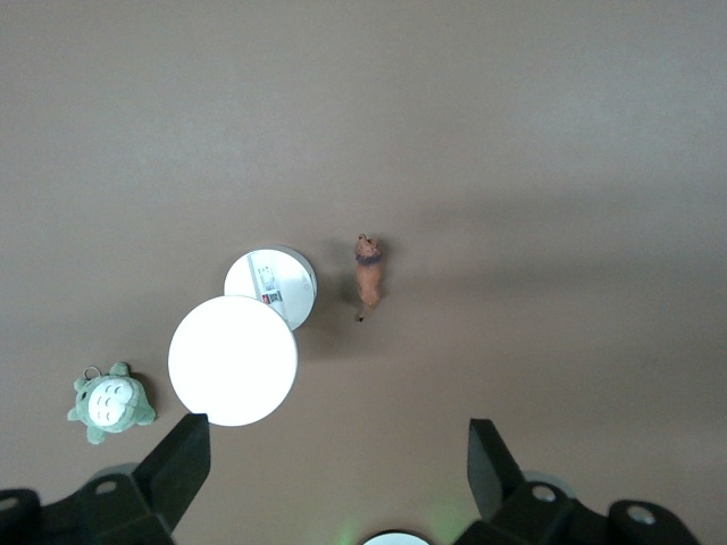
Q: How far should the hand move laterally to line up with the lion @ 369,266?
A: right 13 mm
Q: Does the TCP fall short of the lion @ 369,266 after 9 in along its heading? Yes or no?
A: yes
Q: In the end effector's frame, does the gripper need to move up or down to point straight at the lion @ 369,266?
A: up
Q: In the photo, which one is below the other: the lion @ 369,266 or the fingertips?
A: the fingertips
